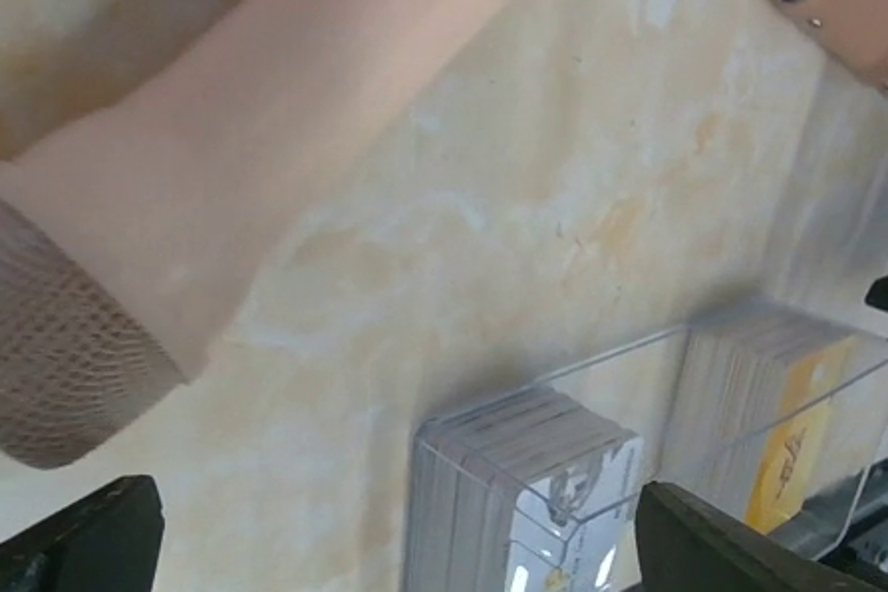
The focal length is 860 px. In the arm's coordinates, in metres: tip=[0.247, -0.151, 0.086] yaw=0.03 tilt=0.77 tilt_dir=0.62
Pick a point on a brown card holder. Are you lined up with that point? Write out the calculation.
Brown card holder: at (877, 6)
Going straight down, the gripper lands at: (193, 362)
Offset right in the image ≈ 0.251 m
Offset up in the image ≈ 0.070 m
Image right, in the arm's axes = (cos(yaw), sin(yaw)) = (cos(0.03), sin(0.03)) = (1.000, 0.030)
Image up, in the arm's axes = (-sin(yaw), cos(yaw)) = (-0.030, 1.000)
Move = offset right × image right + offset up × image up = 0.251 × (1.000, 0.030) + 0.070 × (-0.030, 1.000) = (0.249, 0.078) m
New position = tip + move = (0.247, -0.151) + (0.249, 0.078) = (0.496, -0.073) m
Distance to move = √(0.249² + 0.078²) = 0.261 m
Lined up (within 0.02 m)? 0.261 ≥ 0.02, so no
